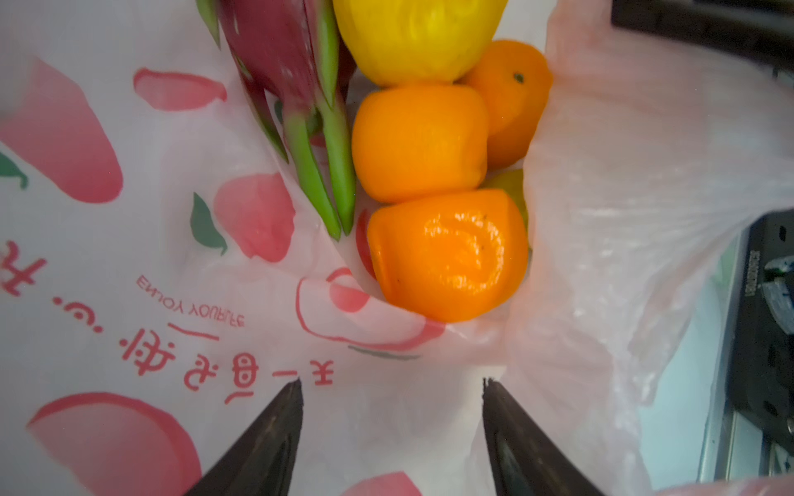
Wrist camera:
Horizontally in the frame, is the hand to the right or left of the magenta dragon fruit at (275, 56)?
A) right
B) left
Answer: A)
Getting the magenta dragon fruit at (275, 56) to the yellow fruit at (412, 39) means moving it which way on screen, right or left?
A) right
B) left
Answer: A)
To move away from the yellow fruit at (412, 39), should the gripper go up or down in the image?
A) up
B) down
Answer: B)
